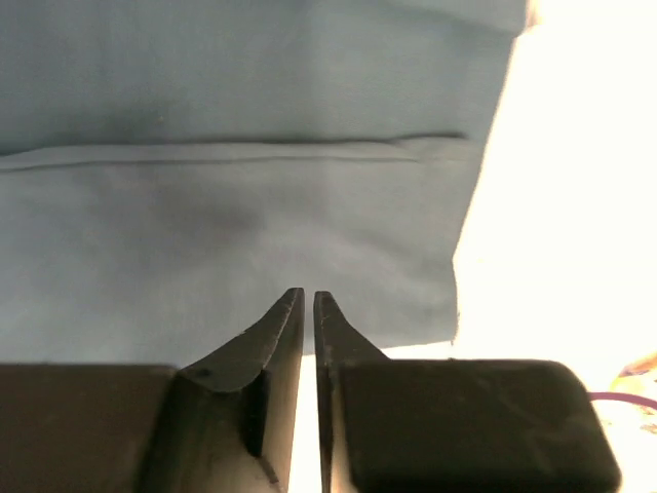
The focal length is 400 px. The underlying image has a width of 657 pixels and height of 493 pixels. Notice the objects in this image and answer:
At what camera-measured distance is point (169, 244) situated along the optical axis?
0.572 feet

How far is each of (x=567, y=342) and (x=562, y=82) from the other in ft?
0.772

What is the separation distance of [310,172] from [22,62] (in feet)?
0.358

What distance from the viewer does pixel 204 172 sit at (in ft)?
0.542

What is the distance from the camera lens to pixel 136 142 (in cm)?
15.0

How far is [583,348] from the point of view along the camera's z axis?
1.207 ft

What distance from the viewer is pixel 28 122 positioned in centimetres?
13.4

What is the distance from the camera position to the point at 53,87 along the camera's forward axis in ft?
0.435

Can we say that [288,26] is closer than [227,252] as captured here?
Yes

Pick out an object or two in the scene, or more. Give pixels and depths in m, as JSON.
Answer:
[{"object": "teal cloth", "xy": [237, 205], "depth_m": 0.177}]

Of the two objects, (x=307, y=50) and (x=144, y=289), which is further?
(x=144, y=289)

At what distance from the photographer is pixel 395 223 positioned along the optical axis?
216 millimetres

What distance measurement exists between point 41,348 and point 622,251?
39.0 centimetres

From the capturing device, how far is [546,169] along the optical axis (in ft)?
0.785

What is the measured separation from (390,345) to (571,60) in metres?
0.190

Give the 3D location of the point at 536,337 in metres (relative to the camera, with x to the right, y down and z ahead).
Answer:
(0.173, 0.069, 0.325)

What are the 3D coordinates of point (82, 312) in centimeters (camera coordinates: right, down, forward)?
(-10.6, 2.6, 17.4)
